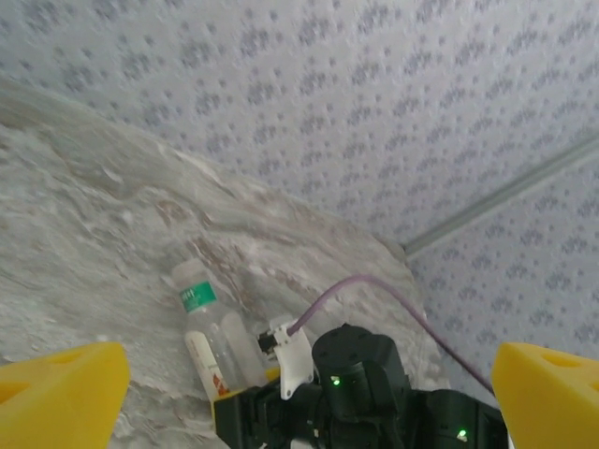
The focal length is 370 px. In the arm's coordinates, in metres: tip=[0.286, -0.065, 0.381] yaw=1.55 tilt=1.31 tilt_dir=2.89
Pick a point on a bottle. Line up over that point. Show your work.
Bottle: pixel (226, 354)
Where the gripper would land: below the image
Offset right in the image ≈ 0.134 m
Offset up in the image ≈ 0.154 m
Image right, in the arm's axes = (cos(yaw), sin(yaw)) = (cos(1.55), sin(1.55)) = (0.021, 1.000)
Image up, in the arm's axes = (-sin(yaw), cos(yaw)) = (-1.000, 0.021)
Move = offset right × image right + offset up × image up = 0.134 × (0.021, 1.000) + 0.154 × (-1.000, 0.021) = (-0.151, 0.137) m
Goal = tip + move = (0.286, -0.065) + (-0.151, 0.137) = (0.135, 0.072) m
Distance to move = √((-0.151)² + 0.137²) = 0.204 m
Lined up to begin with (within 0.02 m)? 0.204 ≥ 0.02, so no
